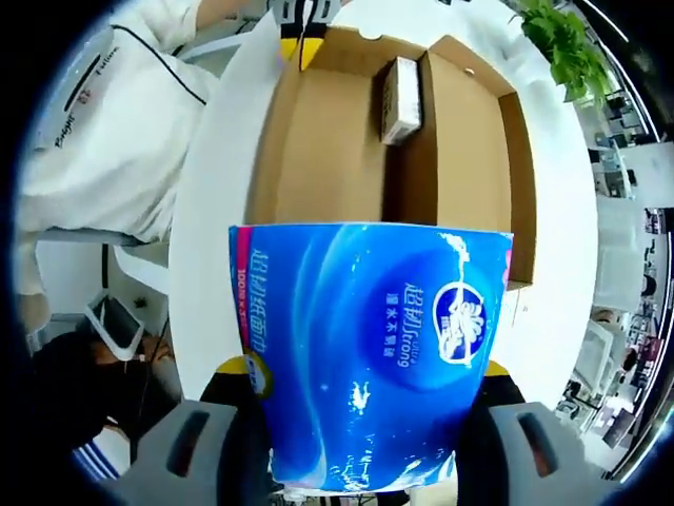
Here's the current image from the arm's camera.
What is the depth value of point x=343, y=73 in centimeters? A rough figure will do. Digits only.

25

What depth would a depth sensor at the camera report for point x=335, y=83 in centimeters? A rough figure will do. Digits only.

25

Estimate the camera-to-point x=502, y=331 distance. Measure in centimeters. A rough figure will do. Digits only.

33

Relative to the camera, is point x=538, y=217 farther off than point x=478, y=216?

Yes.

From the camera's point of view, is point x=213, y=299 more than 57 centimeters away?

No.

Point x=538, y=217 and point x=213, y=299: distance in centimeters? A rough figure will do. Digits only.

59

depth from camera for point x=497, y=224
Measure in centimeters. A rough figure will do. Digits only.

23

